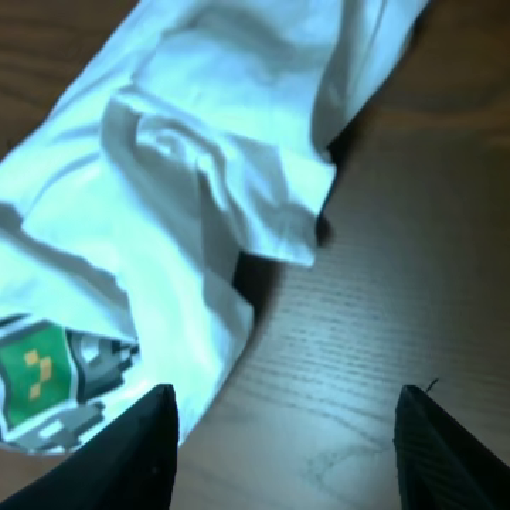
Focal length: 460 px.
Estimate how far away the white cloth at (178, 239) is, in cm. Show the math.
Physical span ~ 18.5 cm
Endpoints: (78, 79), (244, 345)
Span in the image = sqrt((244 - 78)**2 + (345 - 79)**2) = 314 px
Depth = focal length * physical span / span in the image = 460 * 18.5 / 314 = 27.1 cm
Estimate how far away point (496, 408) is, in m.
0.24
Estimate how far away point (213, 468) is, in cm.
32.1
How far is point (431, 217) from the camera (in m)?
0.23
